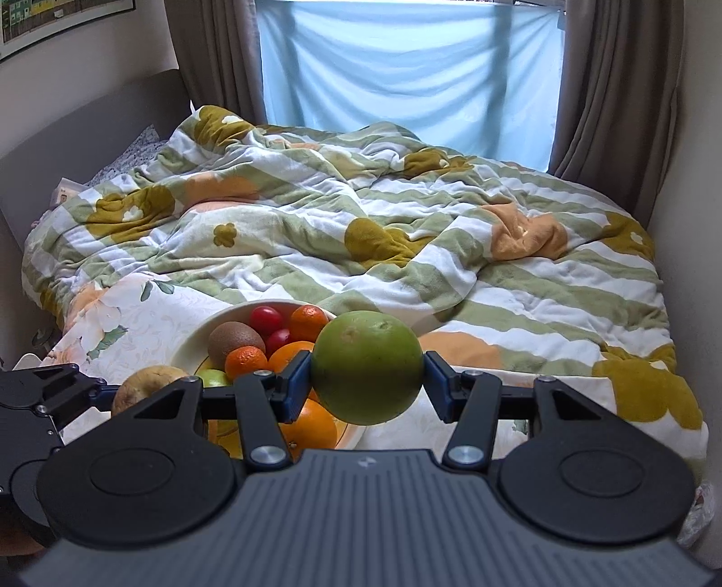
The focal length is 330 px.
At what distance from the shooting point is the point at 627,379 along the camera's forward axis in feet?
1.20

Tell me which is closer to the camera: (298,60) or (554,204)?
(554,204)

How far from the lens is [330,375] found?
118 millimetres

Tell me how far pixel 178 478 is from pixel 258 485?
0.01m

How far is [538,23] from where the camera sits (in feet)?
2.78

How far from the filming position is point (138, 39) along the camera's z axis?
100.2cm

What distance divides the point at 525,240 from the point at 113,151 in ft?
5.05

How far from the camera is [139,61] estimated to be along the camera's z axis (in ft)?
3.49

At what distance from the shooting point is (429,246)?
0.65 metres

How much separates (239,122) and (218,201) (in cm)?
32.3

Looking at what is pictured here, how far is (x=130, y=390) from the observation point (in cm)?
15.4

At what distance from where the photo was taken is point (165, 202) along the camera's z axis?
88.3cm

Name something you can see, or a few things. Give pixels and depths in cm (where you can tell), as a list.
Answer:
- rumpled striped floral blanket (361, 217): 72.5 cm
- blue-covered window (406, 59)
- apple (145, 384): 15.7 cm
- bowl (199, 334): 30.5 cm
- round green fruit (367, 367): 11.5 cm

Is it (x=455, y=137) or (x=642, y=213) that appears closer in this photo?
(x=642, y=213)

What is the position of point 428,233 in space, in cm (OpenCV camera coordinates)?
(14.5, -10.0, 74.9)

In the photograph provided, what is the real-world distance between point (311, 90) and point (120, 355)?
142.6 centimetres

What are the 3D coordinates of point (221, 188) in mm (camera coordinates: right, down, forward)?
(-403, -252, 865)

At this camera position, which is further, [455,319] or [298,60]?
[298,60]
